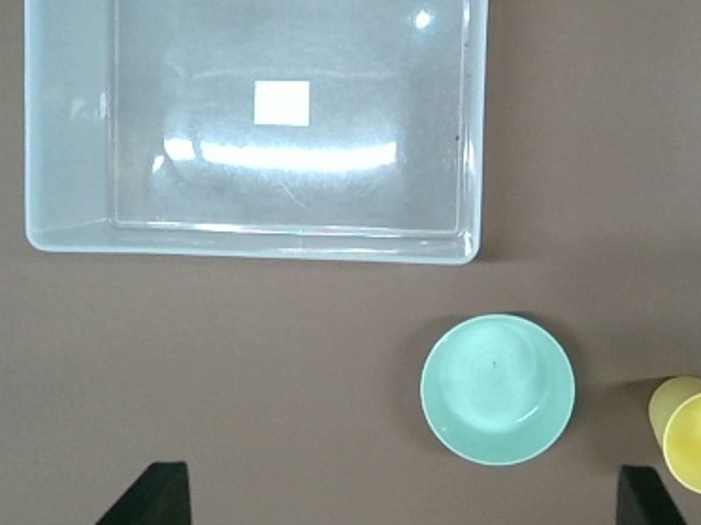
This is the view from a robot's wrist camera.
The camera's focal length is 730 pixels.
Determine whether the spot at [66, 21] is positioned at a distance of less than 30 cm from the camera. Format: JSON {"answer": false}
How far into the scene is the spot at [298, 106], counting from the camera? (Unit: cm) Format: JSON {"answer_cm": 60.7}
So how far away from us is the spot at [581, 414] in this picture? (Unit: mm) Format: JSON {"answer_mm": 595}
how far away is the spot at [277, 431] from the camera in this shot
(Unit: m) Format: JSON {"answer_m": 0.638}
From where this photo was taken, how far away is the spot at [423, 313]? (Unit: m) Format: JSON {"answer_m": 0.608}
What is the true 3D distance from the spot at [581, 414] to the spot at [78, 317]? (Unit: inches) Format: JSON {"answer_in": 17.0}
